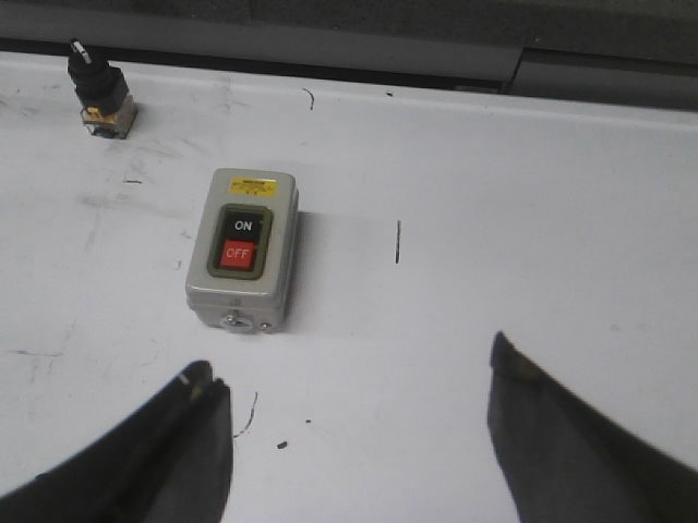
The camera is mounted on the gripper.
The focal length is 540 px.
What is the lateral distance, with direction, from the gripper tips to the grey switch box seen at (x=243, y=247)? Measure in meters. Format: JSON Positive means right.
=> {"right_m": -0.066}
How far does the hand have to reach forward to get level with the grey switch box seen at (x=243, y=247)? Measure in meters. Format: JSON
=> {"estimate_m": 0.204}
